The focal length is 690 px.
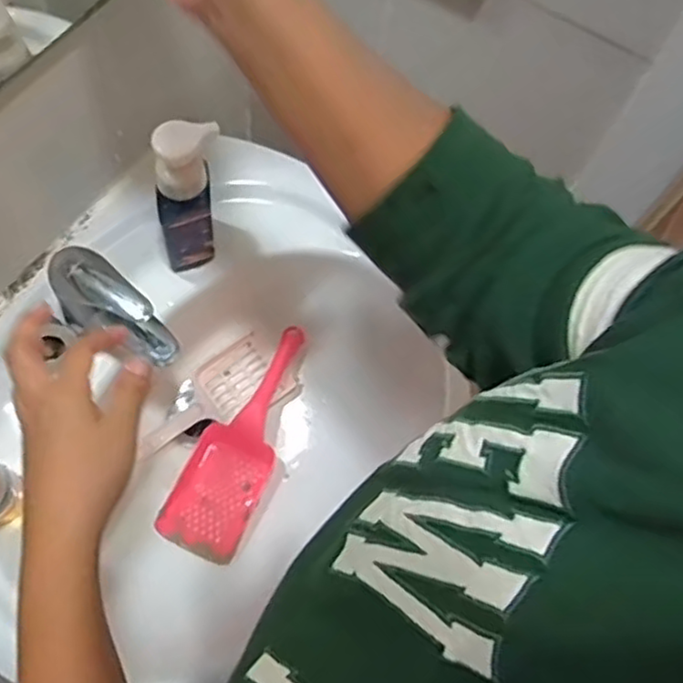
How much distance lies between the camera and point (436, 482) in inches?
11.05

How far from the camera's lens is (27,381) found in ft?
1.30

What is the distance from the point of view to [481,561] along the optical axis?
0.24m

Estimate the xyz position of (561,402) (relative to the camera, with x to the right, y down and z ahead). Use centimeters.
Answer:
(7.6, 2.1, 24.6)

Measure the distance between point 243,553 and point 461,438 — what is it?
0.49m

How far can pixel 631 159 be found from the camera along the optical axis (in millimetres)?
598

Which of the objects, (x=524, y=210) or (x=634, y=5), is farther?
(x=634, y=5)

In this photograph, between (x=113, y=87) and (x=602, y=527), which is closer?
(x=602, y=527)

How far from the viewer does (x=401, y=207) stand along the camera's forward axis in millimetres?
349

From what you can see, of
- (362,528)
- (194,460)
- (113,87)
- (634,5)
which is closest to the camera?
(362,528)

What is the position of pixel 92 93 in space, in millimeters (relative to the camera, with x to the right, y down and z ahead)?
(-222, -221, 587)

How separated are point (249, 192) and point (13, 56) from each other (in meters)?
0.25

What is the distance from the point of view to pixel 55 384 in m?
0.39

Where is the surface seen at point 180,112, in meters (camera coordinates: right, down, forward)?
(-0.153, -0.217, 0.632)

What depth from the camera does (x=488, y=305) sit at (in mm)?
354

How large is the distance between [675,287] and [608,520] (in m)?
0.09

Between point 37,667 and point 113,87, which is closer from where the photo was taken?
point 37,667

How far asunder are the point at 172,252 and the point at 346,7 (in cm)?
27.8

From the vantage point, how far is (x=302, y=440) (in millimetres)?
764

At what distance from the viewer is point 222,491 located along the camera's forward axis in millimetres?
754

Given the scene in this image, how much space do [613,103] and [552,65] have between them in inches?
2.26

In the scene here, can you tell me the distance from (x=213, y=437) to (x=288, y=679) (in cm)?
50.8

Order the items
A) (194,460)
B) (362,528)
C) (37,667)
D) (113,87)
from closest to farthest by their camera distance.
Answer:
(362,528) < (37,667) < (113,87) < (194,460)
